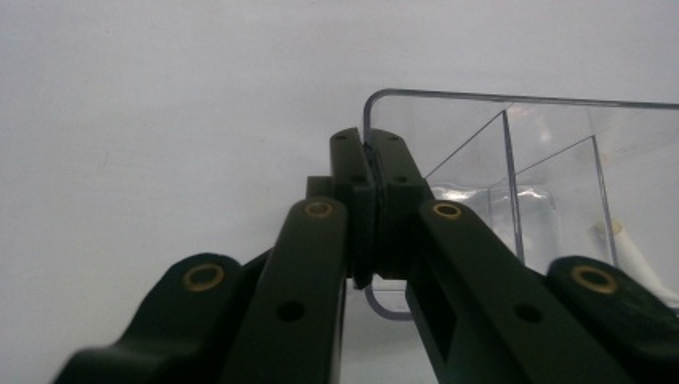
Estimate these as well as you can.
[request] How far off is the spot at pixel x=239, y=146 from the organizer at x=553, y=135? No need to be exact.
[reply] That's roughly 191 mm.
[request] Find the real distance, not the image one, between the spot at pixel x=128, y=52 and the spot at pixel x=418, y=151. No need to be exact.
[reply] Looks like 176 mm.
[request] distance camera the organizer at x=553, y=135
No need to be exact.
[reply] It's about 217 mm away.
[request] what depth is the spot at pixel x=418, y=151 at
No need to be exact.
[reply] The spot at pixel x=418, y=151 sits about 204 mm away.
